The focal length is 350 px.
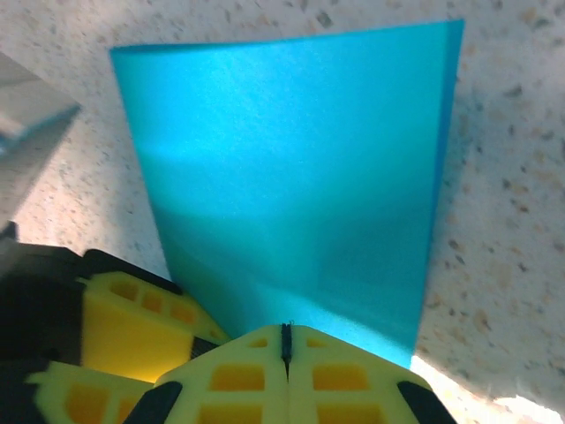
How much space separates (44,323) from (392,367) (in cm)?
10.7

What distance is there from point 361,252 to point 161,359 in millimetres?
83

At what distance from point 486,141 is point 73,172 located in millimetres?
191

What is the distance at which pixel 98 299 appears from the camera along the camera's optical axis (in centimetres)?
11.1

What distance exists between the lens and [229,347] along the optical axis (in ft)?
0.25

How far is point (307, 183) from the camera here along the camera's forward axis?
0.10 meters

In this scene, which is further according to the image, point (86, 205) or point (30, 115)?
point (86, 205)

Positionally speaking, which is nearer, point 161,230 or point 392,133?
point 392,133

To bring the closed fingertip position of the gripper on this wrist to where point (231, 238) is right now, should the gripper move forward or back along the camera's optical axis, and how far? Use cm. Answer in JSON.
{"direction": "forward", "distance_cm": 2.5}

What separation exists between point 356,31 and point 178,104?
2.41 inches

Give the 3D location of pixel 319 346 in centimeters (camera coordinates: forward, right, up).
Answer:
(7.9, 0.8, -3.0)

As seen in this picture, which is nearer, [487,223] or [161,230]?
[487,223]

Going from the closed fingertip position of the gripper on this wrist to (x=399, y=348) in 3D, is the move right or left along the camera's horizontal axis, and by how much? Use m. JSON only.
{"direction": "right", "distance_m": 0.031}

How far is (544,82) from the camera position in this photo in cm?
7.0

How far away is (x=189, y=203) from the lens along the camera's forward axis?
0.409 feet

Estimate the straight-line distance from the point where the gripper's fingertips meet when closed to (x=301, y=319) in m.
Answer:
0.02

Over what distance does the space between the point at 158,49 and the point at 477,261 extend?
12.5 cm

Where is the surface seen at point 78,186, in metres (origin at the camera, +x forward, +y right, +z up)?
(0.183, -0.110, 0.015)

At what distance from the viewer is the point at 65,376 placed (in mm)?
84

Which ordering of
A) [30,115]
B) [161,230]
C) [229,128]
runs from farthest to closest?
[161,230]
[229,128]
[30,115]

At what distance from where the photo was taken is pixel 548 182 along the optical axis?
7.2 cm

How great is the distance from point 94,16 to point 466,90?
0.516 ft

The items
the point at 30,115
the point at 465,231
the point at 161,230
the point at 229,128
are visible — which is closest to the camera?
the point at 30,115

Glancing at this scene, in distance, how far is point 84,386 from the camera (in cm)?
8.5

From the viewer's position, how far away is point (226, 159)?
0.361 feet

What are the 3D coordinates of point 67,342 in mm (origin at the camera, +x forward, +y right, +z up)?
(115, -73, -42)

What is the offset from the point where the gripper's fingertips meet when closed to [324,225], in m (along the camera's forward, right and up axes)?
(0.005, 0.010, 0.032)
